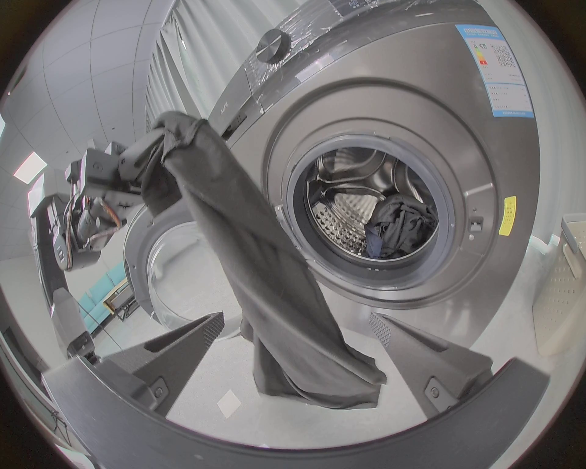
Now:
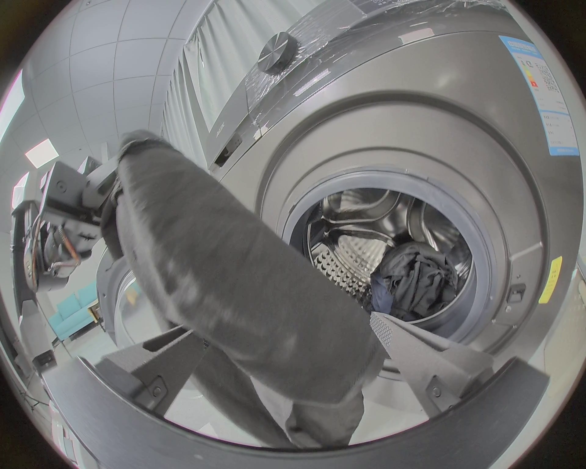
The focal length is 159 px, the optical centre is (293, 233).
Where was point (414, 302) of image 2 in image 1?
[399, 242]
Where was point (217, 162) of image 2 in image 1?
[223, 136]
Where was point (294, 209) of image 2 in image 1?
[295, 169]
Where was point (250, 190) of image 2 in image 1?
[257, 157]
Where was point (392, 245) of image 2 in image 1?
[382, 199]
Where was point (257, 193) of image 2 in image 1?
[263, 158]
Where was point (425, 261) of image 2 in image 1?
[409, 210]
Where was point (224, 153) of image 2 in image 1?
[229, 127]
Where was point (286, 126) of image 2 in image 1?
[285, 104]
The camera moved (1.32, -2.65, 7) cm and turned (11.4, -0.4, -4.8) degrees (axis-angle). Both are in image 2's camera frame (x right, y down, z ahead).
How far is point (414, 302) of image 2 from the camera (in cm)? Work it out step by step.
In image 1: (399, 242)
Lens distortion: too large to triangulate
Depth by eye: about 25.3 cm
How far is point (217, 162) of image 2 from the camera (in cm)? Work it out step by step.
In image 1: (223, 136)
Lens distortion: too large to triangulate
Depth by eye: about 31.0 cm
